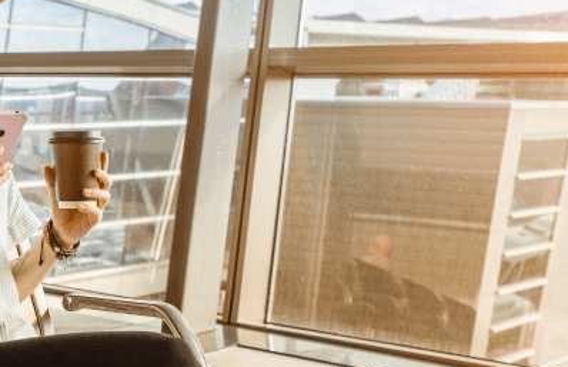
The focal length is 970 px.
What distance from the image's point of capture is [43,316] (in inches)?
74.2

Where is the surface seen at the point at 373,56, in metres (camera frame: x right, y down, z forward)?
(0.35, -0.51, 3.95)

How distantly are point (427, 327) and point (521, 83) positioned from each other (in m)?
1.04

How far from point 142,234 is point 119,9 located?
1141 mm

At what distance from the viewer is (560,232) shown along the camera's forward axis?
3852 millimetres

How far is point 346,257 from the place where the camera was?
13.8ft

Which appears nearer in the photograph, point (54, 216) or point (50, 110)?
point (54, 216)

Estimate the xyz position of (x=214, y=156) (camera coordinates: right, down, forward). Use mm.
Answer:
(-291, -114, 4078)

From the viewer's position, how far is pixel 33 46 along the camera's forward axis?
509 cm

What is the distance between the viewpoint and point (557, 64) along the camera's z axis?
3.67 meters

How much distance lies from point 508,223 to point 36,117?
247 cm

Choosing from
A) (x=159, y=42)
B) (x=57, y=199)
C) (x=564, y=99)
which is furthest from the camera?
(x=159, y=42)

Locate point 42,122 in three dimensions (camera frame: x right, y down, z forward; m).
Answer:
(-1.27, -0.32, 5.00)

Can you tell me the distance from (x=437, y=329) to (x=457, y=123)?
0.83 meters

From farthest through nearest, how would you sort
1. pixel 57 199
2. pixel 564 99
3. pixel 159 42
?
pixel 159 42, pixel 564 99, pixel 57 199

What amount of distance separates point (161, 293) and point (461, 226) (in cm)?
150

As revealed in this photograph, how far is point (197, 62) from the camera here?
4.04 meters

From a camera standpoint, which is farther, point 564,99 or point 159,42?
point 159,42

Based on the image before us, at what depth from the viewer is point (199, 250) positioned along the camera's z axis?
161 inches

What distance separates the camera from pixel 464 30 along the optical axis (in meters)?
4.04

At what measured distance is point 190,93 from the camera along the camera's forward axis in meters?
4.06

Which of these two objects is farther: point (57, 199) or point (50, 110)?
point (50, 110)

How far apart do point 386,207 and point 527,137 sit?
0.64 meters
